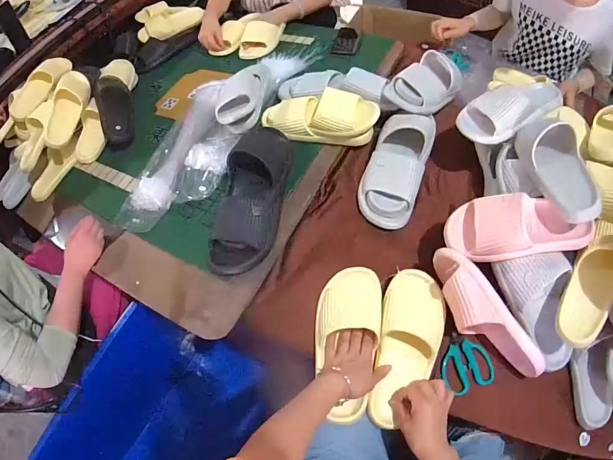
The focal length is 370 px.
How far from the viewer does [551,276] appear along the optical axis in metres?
0.495

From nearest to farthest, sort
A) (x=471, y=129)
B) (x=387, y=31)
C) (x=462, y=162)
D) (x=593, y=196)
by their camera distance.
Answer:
(x=593, y=196), (x=471, y=129), (x=462, y=162), (x=387, y=31)

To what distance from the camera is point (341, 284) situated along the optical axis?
606 mm

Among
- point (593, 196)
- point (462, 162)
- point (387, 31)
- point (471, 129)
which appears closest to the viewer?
point (593, 196)

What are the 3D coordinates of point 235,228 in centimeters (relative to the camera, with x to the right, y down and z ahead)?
(-12.5, -0.3, 65.4)

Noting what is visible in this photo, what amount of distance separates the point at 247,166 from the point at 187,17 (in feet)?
2.836

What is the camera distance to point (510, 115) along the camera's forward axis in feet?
1.990

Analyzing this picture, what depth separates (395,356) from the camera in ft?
1.771

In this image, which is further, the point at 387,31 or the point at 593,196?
the point at 387,31

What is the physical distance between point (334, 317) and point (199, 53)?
97.3 centimetres

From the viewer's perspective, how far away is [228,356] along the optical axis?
1.006 metres

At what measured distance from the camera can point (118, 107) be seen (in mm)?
895

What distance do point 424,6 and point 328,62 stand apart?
5.511ft

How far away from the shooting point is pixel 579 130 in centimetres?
59.4

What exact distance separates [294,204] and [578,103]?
0.860 m

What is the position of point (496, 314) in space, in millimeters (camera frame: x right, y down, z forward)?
(282, 120, 491)

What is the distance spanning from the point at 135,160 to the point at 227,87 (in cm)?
31.2

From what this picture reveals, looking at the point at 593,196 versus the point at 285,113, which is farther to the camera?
the point at 285,113

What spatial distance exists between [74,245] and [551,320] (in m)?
0.902

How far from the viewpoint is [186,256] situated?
0.669 m

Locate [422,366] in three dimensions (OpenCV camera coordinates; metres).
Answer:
(0.185, 0.211, 0.539)

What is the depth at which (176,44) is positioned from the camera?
43.51 inches

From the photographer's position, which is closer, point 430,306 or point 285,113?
point 430,306
